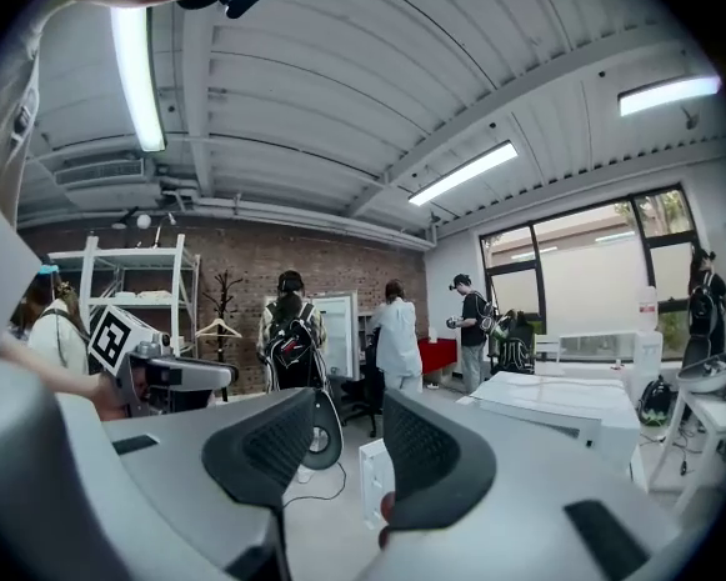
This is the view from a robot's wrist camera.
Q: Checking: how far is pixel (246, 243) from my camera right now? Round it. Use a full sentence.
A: The estimated depth of pixel (246, 243) from the camera is 213 cm.
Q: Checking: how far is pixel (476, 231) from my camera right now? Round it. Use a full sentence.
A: The estimated depth of pixel (476, 231) from the camera is 317 cm.
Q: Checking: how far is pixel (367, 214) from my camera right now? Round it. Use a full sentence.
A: The estimated depth of pixel (367, 214) from the camera is 309 cm.
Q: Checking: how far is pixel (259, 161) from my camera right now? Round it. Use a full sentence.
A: The estimated depth of pixel (259, 161) from the camera is 165 cm.
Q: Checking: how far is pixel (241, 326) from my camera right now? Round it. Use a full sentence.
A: The estimated depth of pixel (241, 326) from the camera is 199 cm.
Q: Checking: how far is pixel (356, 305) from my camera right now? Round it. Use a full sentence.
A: The estimated depth of pixel (356, 305) from the camera is 172 cm.
